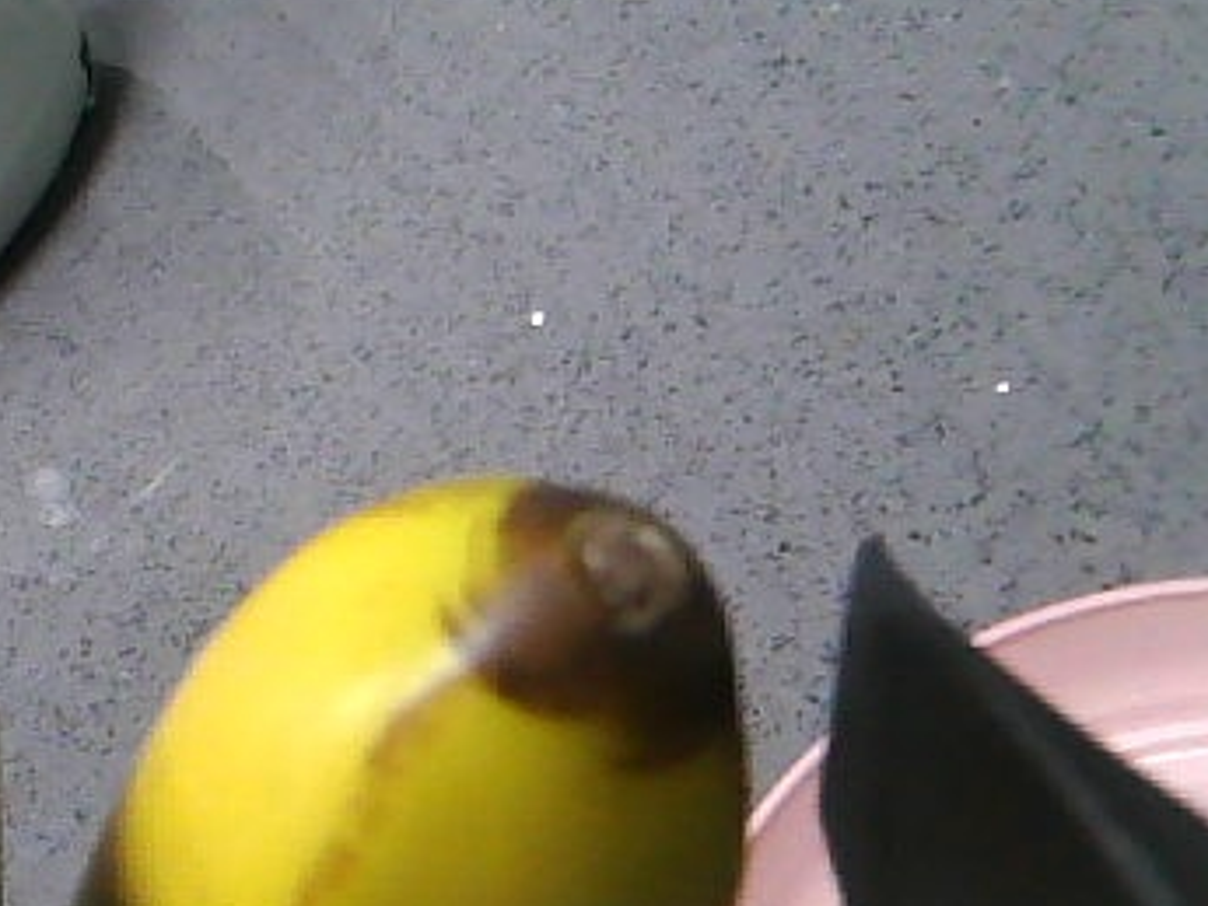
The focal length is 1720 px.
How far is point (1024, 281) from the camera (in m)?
0.415
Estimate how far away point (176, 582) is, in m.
0.541
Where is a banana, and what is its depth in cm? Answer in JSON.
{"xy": [411, 886], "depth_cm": 9.4}
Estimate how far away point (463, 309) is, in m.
0.540
